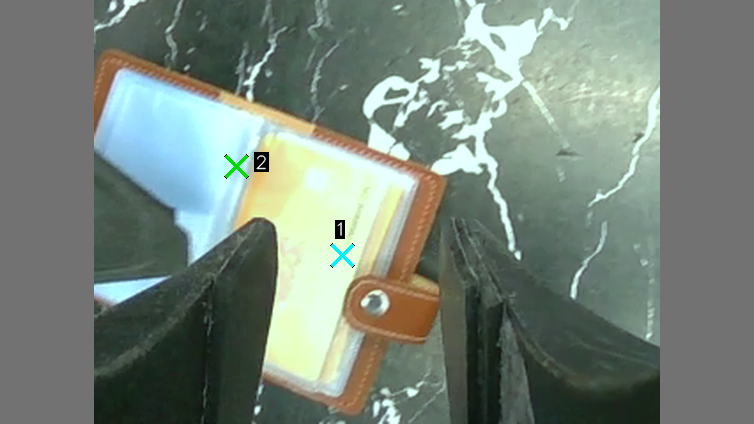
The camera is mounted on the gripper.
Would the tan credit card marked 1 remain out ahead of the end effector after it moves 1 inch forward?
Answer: Yes.
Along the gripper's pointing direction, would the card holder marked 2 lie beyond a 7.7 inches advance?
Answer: No.
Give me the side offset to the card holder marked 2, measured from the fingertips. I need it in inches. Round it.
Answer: Left: 2 inches.
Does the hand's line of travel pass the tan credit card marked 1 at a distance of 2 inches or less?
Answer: No.
